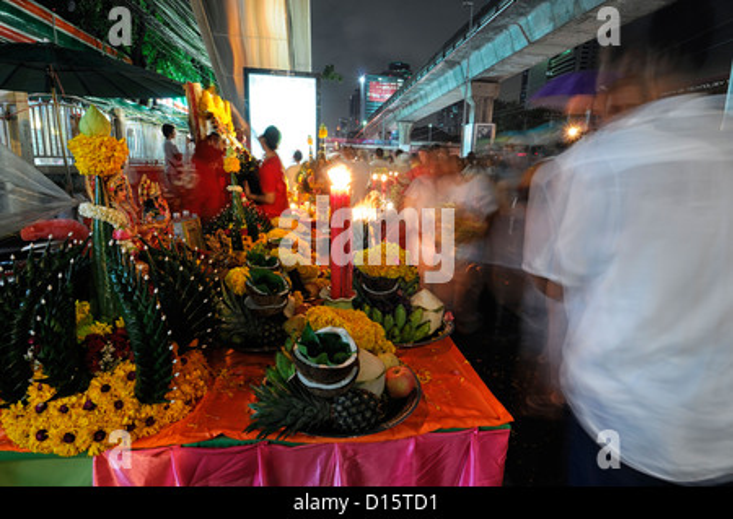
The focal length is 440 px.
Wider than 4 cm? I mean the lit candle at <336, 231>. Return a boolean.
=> True
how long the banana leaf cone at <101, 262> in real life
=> 36.0 cm.
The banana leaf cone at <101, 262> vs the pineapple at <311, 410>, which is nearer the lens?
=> The pineapple.
